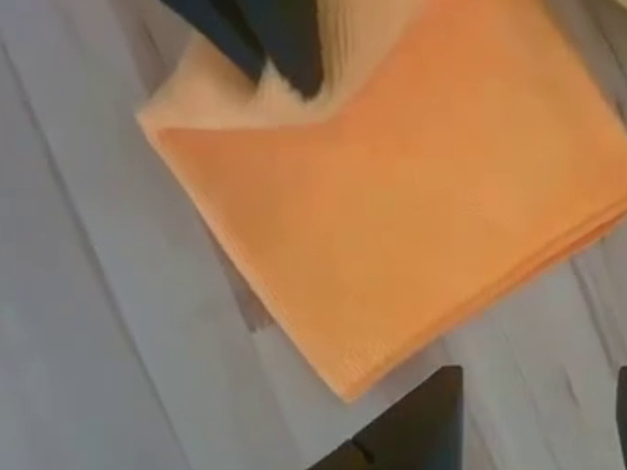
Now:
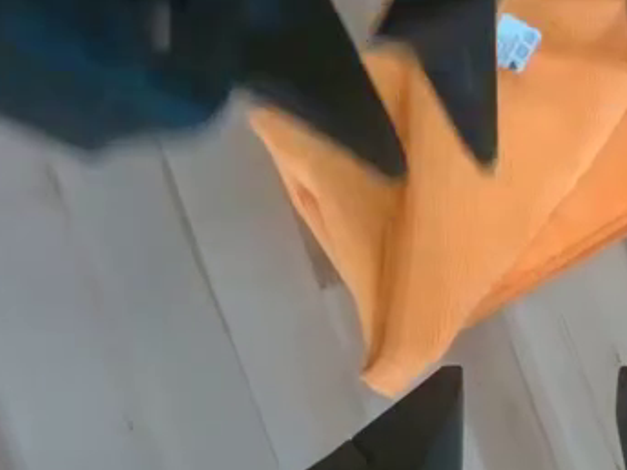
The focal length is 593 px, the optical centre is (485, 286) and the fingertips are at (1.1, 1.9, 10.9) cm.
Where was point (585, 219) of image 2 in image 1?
[528, 239]
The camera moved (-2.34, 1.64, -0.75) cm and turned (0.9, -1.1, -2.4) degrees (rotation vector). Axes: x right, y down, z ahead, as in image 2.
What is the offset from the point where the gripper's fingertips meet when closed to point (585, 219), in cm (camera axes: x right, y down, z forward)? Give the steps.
Same point in image 1: (528, 239)
Lens distortion: small
With the camera's turn undone = (528, 239) rotated by (-0.9, 1.1, 2.4) degrees = (541, 250)
Disparity in x = 541 − 585 = -44 px
Pixels from centre = 541 − 485 = 56 px
Depth = (focal length × move right − pixels from centre × move ahead) ÷ disparity = (593 × (-2.34) − 56 × (-0.75)) ÷ (-44) = (-1387.62 − (-42)) ÷ (-44) = -1345.62 ÷ (-44) = 30.6 cm
Right of the camera = (x − centre x) × depth ÷ focal length = (585 − 485) × 30.6 ÷ 593 = 5.2 cm
Down from the camera = (y − centre y) × depth ÷ focal length = (219 − 286) × 30.6 ÷ 593 = -3.5 cm
From the fingertips = (right, down, depth) − fingertips = (5.2, -3.5, 30.6) − (1.1, 1.9, 10.9) = (4.1, -5.4, 19.7) cm
Between the fingers? no
